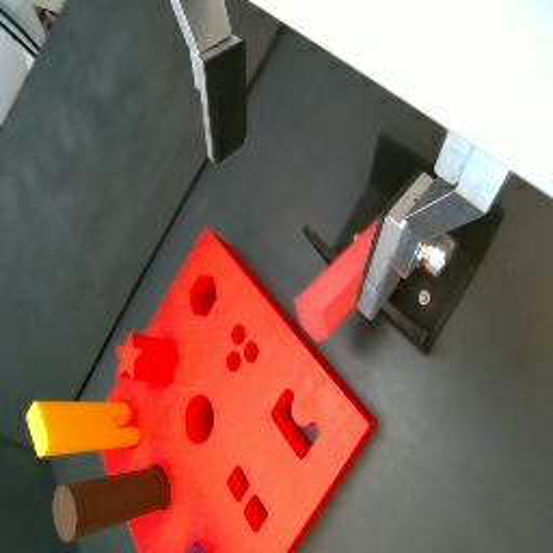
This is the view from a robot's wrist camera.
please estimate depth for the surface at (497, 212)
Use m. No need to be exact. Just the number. 0.27
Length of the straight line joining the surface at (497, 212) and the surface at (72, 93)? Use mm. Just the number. 464
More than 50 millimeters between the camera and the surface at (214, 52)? yes
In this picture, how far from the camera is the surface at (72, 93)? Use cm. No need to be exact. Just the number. 41
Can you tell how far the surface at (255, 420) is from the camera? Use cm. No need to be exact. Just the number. 31
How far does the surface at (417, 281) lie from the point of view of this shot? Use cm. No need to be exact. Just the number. 31
